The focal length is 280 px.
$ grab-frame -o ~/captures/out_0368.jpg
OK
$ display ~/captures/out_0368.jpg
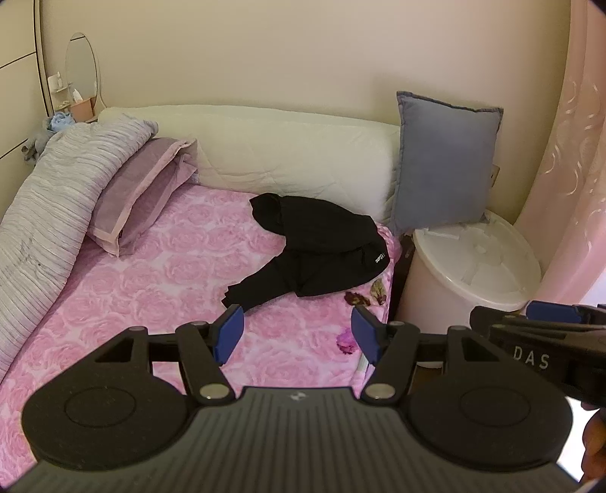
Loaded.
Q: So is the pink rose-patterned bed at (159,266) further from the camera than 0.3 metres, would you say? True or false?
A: true
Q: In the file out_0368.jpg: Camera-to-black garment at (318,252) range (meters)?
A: 0.734 metres
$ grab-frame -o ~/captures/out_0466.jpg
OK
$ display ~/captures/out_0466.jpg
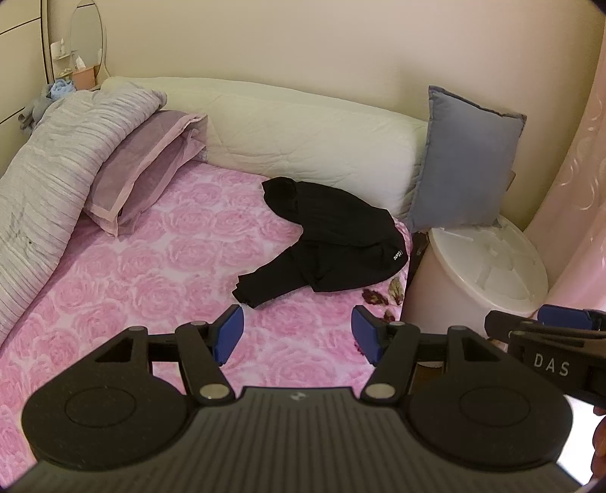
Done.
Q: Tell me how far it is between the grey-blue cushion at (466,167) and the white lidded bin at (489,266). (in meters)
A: 0.304 metres
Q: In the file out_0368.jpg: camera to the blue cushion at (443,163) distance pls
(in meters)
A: 0.736 metres
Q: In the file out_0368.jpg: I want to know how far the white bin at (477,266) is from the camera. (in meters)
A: 0.723 metres
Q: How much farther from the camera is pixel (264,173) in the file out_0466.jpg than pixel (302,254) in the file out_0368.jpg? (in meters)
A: 0.186 metres
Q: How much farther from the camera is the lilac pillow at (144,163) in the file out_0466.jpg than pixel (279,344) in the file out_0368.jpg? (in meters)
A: 0.132 metres
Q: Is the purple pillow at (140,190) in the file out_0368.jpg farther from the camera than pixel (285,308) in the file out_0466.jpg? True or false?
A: true
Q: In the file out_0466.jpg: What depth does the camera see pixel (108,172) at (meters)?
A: 0.646 metres
